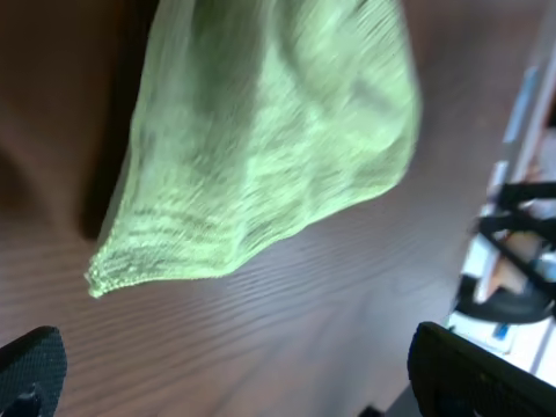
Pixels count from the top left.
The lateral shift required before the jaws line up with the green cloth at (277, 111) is 2.3 cm to the right.
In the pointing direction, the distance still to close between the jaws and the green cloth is 10.9 cm.
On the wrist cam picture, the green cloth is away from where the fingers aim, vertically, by 3.6 cm up.
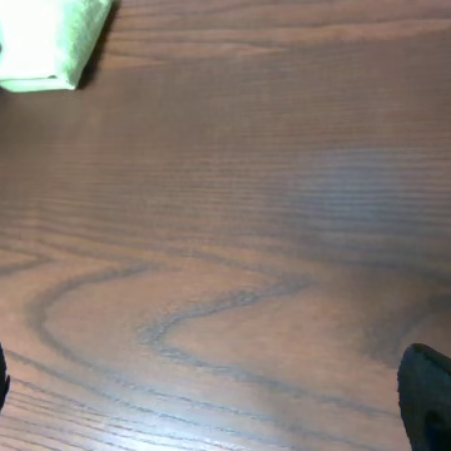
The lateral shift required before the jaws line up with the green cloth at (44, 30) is 13.6 cm to the left.
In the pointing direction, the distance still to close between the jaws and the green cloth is 31.6 cm.
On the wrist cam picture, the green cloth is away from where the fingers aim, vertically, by 7.8 cm up.
